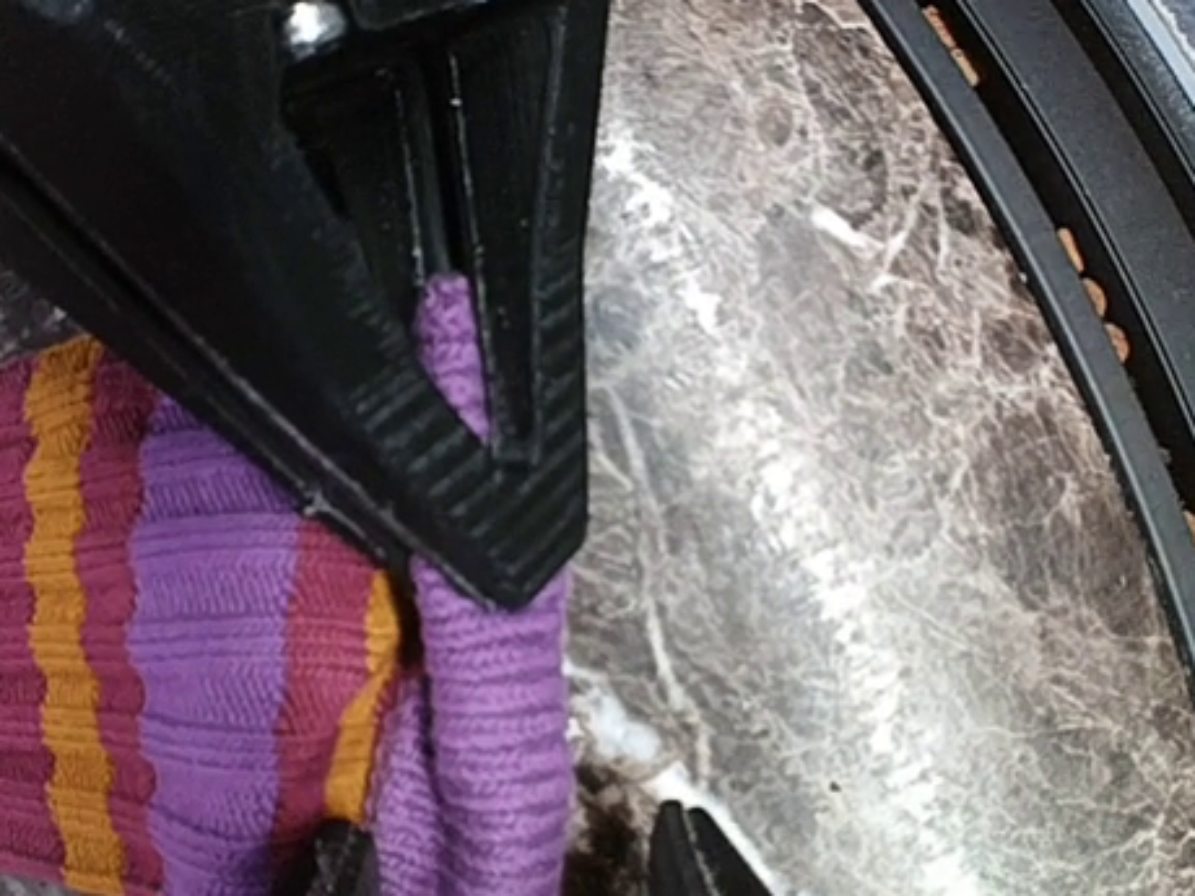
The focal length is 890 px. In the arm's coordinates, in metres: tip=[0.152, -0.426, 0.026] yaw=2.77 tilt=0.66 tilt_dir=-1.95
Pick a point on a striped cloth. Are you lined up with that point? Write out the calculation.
Striped cloth: pixel (16, 629)
Spot straight below the gripper: (516, 852)
Gap right in the picture ~ -0.066 m
Gap up in the picture ~ 0.025 m
Picture right, in the arm's axes = (cos(yaw), sin(yaw)) = (cos(2.77), sin(2.77)) = (-0.932, 0.363)
Picture up, in the arm's axes = (-sin(yaw), cos(yaw)) = (-0.363, -0.932)
Move = gap right * picture right + gap up * picture up = -0.066 * (-0.932, 0.363) + 0.025 * (-0.363, -0.932) = (0.052, -0.047) m
New position = tip + move = (0.152, -0.426) + (0.052, -0.047) = (0.204, -0.473) m
Length of the move = sqrt(0.052**2 + (-0.047)**2) = 0.070 m
Lined up (within 0.02 m)? 0.070 >= 0.02, so no
